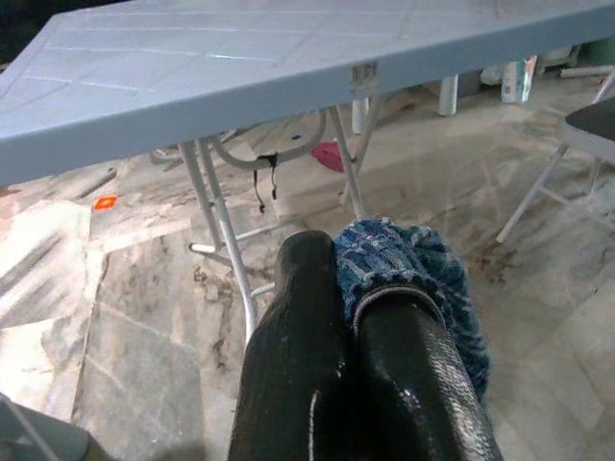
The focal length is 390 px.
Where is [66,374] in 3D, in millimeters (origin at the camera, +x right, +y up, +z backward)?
(-629, -364, -999)

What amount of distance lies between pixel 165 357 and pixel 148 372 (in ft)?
0.17

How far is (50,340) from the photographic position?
1080 mm

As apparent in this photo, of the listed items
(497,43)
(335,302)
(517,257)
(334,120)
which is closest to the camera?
(335,302)

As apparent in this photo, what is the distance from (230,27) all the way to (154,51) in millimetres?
122

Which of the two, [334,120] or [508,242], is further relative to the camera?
[508,242]

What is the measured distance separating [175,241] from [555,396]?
1.15m

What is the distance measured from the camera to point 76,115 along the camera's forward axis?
0.35 m

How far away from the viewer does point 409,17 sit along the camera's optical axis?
51.0 cm

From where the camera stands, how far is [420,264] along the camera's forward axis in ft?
0.26

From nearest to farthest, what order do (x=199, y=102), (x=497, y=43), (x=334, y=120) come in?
(x=199, y=102) < (x=497, y=43) < (x=334, y=120)

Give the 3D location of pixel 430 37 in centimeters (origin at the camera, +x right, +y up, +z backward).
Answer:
(13.0, 21.5, -43.1)

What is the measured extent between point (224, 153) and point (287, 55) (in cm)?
47.4

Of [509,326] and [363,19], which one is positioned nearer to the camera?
[363,19]

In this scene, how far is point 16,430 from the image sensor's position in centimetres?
63.4

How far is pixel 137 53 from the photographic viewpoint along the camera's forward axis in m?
0.50

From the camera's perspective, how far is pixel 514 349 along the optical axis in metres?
0.93

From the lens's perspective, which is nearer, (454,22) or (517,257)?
(454,22)

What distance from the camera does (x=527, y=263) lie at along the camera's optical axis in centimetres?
111.6

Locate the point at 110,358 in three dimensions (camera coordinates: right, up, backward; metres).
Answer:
(-0.529, -0.332, -1.020)

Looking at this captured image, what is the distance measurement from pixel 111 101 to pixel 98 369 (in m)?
0.87

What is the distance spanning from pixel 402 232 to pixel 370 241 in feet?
0.04

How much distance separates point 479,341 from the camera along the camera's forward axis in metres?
0.10
